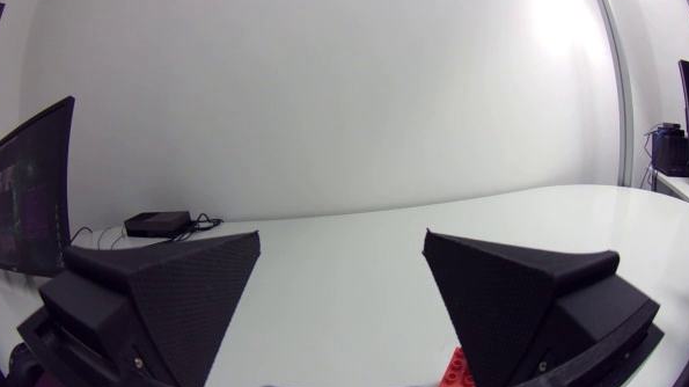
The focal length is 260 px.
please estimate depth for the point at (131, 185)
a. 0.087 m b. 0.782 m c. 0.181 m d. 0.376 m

b.

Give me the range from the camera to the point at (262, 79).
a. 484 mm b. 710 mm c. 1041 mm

b.

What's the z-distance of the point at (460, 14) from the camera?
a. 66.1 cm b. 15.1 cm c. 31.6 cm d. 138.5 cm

a.

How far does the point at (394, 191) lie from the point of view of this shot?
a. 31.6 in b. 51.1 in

a.

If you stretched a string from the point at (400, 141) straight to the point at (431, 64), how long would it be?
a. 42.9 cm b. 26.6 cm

b.

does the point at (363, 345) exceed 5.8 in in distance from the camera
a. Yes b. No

a.

